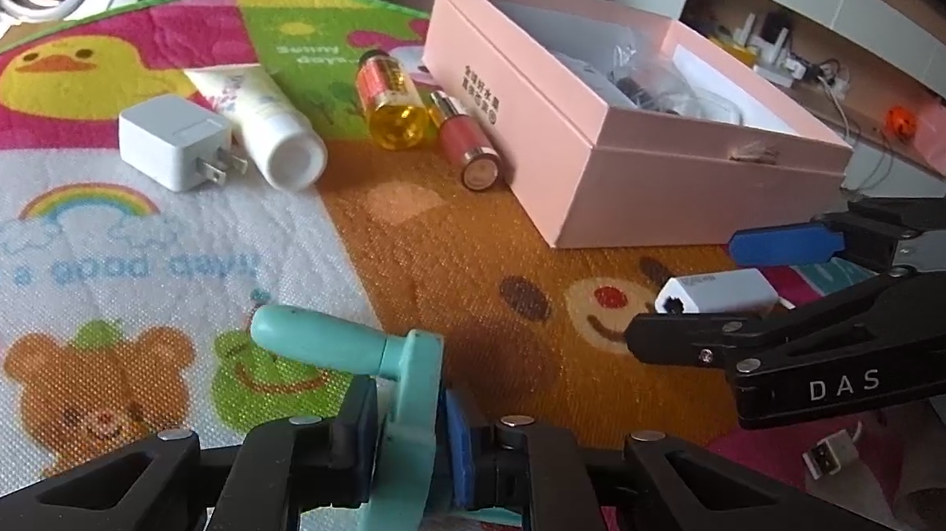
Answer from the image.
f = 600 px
Prompt: To get to the white charger plug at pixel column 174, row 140, must the yellow bottle move right or left in the picture?
1: left
2: right
Response: 1

Prompt: Given a maximum jaw aperture of 1 cm, is the yellow bottle too wide to be grasped between the jaws?
1: No
2: Yes
Response: 2

